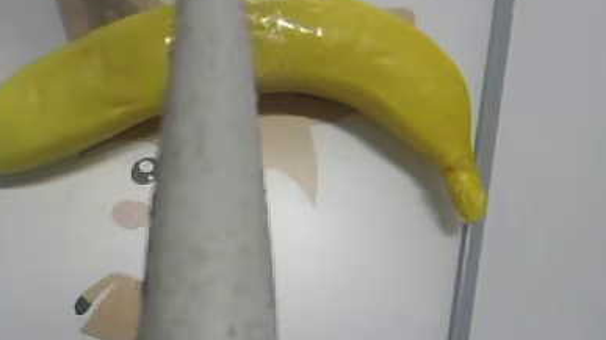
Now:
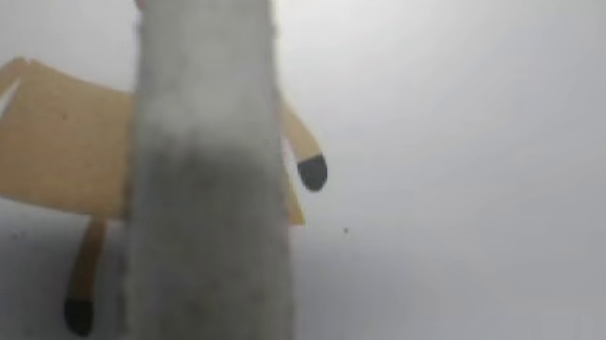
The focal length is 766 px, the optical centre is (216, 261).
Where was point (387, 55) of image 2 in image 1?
[294, 283]
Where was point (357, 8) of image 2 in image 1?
[281, 261]
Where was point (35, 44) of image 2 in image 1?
[126, 266]
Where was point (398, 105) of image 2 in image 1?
[299, 307]
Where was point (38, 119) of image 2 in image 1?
[123, 301]
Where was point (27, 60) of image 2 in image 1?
[122, 273]
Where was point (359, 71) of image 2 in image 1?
[281, 290]
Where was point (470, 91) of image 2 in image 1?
[333, 303]
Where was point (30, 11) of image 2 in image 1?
[126, 251]
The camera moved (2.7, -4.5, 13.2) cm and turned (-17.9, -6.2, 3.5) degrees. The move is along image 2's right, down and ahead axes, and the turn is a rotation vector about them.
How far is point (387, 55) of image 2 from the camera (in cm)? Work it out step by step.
Match in image 1: (294, 283)
Lens distortion: small
With the camera's turn undone = (294, 283) rotated by (17.9, 6.2, -3.5) degrees = (378, 28)
Disparity in y = 28 - 55 = -27 px
Pixels from centre = 28 - 261 = -233 px
Depth = (focal length * move down - pixels from centre * move ahead) / disparity = (766 * (-4.5) - (-233) * 13.2) / (-27) = (-3447 - (-3075.6)) / (-27) = -371.4 / (-27) = 13.8 cm
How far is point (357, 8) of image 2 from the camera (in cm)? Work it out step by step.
Match in image 1: (281, 261)
Lens distortion: small
With the camera's turn undone = (281, 261) rotated by (17.9, 6.2, -3.5) degrees = (364, 4)
Disparity in x = 364 - 357 = 7 px, too small to triangulate
Depth ≈ 13.4 cm
